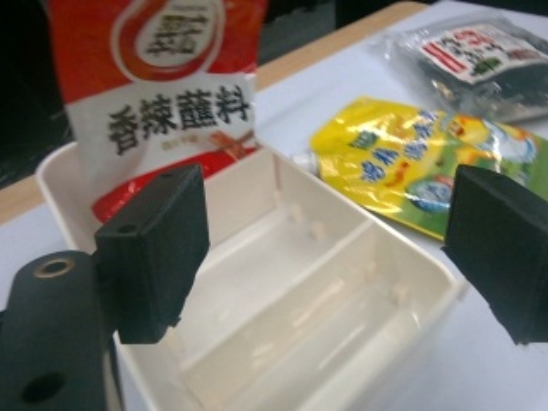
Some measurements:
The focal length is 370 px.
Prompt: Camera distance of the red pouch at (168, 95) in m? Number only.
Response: 0.247

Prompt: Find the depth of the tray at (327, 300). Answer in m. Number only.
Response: 0.224

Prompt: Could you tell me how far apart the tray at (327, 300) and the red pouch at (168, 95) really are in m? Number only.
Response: 0.165

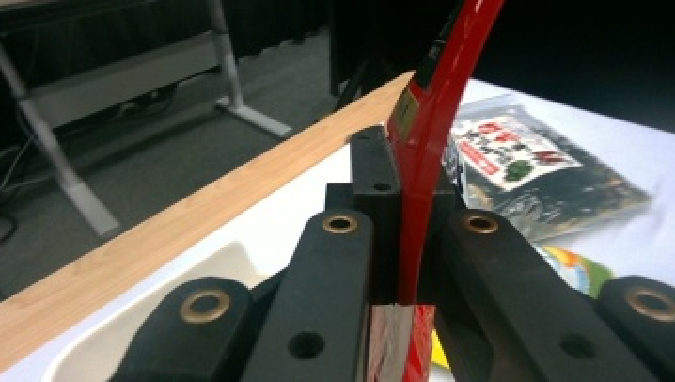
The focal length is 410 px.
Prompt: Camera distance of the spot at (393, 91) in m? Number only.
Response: 0.666

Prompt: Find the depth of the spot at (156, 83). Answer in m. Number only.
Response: 1.650

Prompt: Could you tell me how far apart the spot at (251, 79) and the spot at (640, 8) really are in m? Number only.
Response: 1.895

